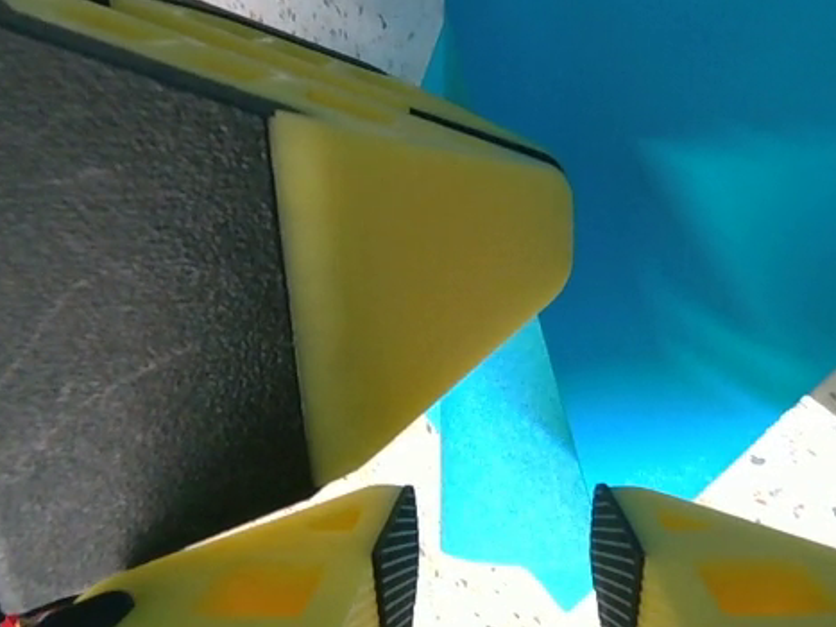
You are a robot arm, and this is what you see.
To point the jaws dead-on at the sheet at (761, 90), how much should they move horizontally and vertically in the gripper's own frame, in cm?
Move 3.6cm to the right and 5.0cm up.

